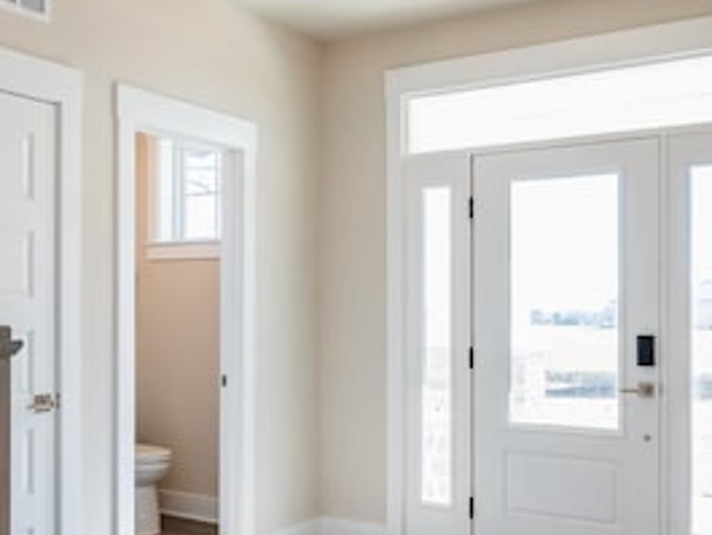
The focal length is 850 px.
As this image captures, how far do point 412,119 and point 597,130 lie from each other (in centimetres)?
99

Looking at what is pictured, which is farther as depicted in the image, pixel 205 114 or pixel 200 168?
pixel 200 168

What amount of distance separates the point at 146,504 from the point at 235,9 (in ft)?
9.12

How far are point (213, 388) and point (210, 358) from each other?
184 mm

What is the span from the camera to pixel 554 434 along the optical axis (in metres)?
4.07

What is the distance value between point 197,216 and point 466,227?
1.97 m

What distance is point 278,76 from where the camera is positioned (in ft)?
14.9

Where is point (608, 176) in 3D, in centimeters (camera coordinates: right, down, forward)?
(116, -41, 400)

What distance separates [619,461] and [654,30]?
76.6 inches

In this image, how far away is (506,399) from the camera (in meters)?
4.22

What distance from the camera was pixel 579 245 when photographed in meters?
4.06

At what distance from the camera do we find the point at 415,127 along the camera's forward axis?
15.1ft

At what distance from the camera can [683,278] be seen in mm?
3806

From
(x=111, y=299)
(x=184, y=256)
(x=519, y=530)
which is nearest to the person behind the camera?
(x=111, y=299)

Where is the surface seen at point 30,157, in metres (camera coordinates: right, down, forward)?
(-1.22, -0.41, 3.20)

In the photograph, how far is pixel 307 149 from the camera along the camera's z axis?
4749 millimetres

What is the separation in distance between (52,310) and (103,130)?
780 mm

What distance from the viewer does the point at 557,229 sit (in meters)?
4.13

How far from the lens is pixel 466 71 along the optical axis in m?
4.39

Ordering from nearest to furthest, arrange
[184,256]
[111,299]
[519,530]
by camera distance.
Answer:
[111,299]
[519,530]
[184,256]

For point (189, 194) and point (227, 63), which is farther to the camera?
point (189, 194)

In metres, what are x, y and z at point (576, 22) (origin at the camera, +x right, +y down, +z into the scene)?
(1.04, -1.15, 4.14)

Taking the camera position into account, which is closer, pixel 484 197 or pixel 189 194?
pixel 484 197
